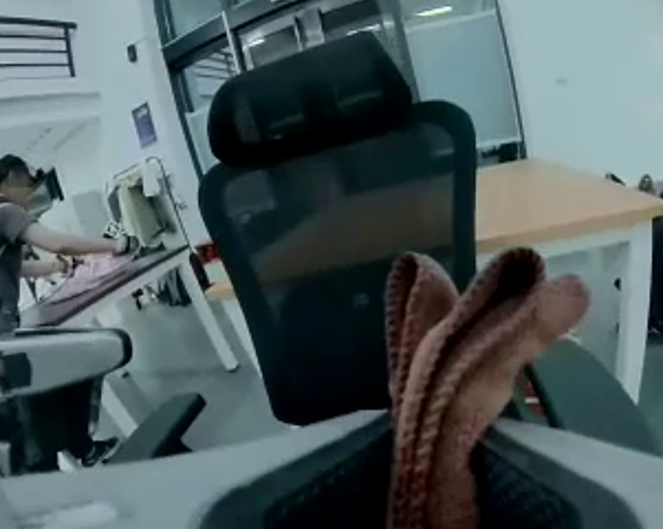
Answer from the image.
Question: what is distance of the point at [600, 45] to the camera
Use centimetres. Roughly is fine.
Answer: 174

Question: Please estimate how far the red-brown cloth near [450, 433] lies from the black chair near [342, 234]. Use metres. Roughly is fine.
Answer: 0.49

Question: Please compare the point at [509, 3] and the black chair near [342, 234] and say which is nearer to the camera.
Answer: black chair near [342, 234]

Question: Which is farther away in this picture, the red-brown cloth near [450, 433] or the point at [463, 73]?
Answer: point at [463, 73]

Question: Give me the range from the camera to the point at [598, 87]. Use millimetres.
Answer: 1871

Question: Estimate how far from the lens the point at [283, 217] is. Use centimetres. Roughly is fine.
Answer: 59

